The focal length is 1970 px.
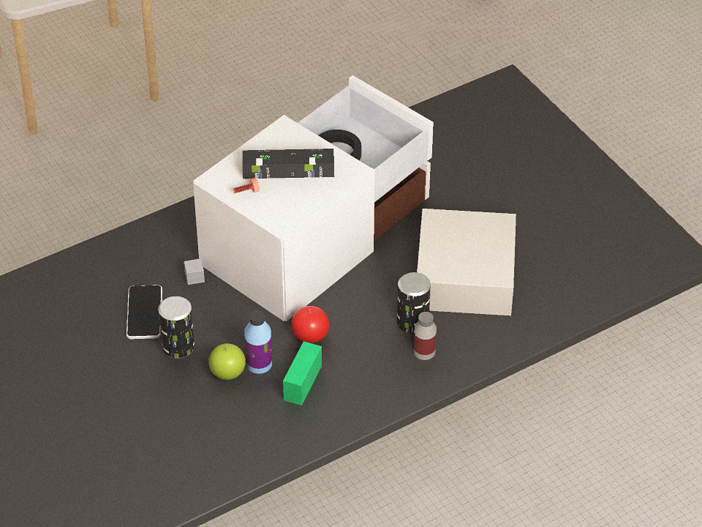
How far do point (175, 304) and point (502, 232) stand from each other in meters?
0.712

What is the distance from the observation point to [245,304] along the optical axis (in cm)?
411.6

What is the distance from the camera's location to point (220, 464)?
3.822 m

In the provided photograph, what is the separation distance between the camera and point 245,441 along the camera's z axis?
386.1cm

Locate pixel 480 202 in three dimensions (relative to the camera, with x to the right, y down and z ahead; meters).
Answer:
(0.285, -0.134, 4.331)

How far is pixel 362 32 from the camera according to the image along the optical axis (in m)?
6.166

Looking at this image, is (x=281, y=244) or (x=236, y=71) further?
(x=236, y=71)

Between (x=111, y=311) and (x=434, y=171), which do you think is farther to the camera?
(x=434, y=171)

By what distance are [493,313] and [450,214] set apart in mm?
242

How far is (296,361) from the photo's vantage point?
3.927m

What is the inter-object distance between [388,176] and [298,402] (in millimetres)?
542

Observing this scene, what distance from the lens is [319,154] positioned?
158.60 inches

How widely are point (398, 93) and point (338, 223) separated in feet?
6.469

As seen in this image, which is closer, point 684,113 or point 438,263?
point 438,263

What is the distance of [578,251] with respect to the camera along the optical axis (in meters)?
4.226

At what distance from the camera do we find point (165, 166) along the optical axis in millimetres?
5739

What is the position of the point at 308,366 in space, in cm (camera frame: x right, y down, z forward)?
(-8.4, 20.4, 391.9)

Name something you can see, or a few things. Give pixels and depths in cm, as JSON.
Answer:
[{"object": "bolt", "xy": [248, 187], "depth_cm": 399.3}, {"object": "bottle", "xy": [258, 343], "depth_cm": 391.9}]
